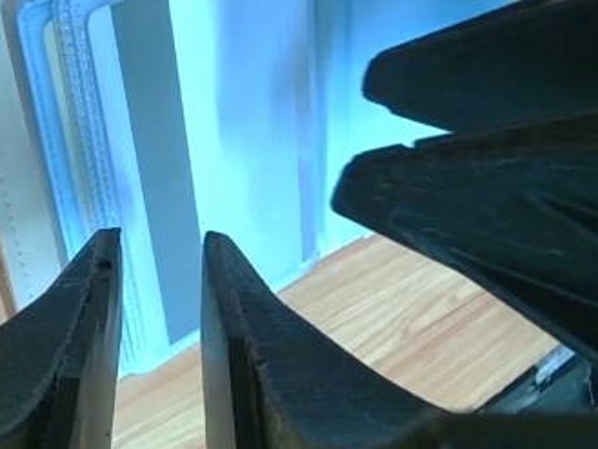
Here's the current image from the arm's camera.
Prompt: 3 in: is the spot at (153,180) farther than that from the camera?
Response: Yes

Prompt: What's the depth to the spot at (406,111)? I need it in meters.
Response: 0.187

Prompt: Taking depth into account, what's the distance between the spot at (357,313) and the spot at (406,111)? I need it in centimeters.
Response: 9.2

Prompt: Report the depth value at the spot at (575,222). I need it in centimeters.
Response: 14.3

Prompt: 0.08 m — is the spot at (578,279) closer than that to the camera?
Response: No

